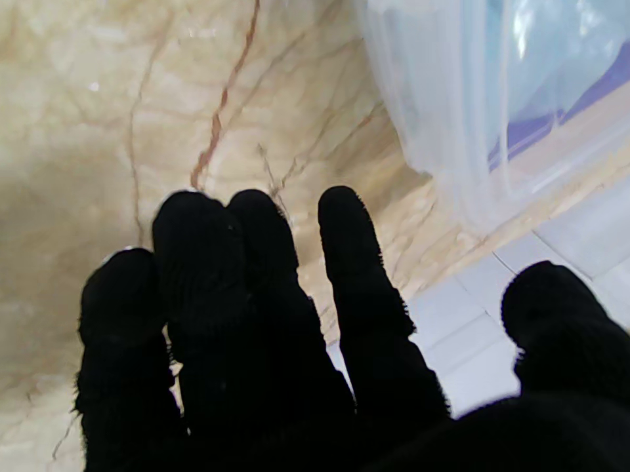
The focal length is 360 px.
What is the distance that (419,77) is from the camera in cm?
17.6

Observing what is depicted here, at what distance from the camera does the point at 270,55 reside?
5.79 inches

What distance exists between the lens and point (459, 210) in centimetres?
27.4

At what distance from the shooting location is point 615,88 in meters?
0.252

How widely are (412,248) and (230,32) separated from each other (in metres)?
0.203

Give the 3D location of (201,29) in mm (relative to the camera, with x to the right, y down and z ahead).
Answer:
(-42, -76, 131)

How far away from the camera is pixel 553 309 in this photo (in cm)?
7.8

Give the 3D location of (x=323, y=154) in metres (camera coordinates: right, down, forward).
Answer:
(0.004, -0.043, 0.189)

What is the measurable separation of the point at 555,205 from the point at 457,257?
0.106m

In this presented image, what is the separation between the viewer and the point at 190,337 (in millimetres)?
69

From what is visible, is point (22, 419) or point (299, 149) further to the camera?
point (22, 419)

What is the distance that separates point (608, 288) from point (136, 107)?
416mm

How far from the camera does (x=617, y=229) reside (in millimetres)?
373

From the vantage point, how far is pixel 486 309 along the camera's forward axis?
13.79 inches

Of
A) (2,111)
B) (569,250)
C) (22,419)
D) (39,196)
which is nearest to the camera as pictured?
(2,111)

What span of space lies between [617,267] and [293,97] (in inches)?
14.60

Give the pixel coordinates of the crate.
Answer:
(447, 111)

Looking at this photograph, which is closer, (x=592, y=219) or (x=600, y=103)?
(x=600, y=103)
